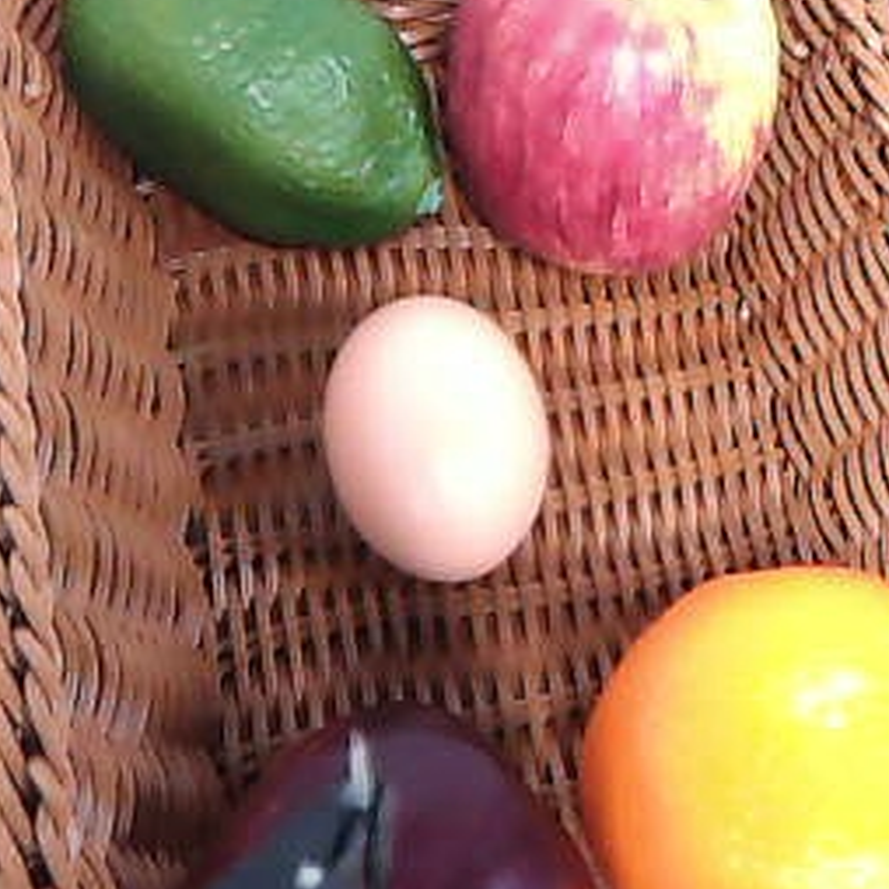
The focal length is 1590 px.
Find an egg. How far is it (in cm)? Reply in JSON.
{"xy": [435, 414], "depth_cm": 30.1}
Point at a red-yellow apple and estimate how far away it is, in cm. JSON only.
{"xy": [614, 64], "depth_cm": 31.0}
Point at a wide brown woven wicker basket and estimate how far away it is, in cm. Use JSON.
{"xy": [817, 393], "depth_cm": 35.3}
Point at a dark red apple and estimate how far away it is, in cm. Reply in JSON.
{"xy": [488, 887], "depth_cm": 24.6}
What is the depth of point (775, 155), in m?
0.371
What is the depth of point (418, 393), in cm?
30.3
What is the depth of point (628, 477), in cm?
34.9
